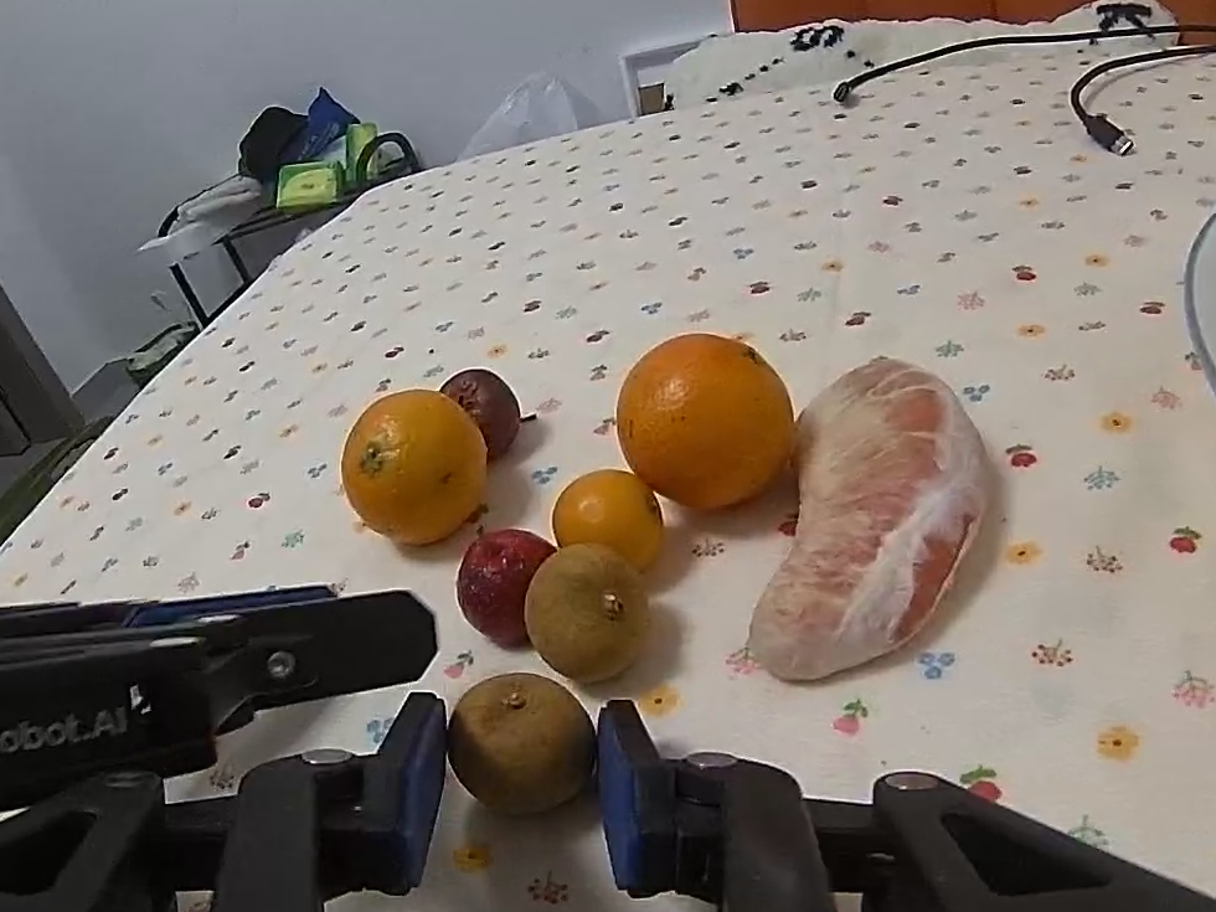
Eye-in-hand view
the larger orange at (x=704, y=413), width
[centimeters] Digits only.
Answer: 4.0
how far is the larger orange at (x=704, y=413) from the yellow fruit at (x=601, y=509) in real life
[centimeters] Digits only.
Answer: 3.1
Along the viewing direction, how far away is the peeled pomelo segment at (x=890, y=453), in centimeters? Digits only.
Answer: 18.3
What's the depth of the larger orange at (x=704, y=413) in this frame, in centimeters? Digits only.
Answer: 19.8
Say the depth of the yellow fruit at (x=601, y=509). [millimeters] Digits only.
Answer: 200
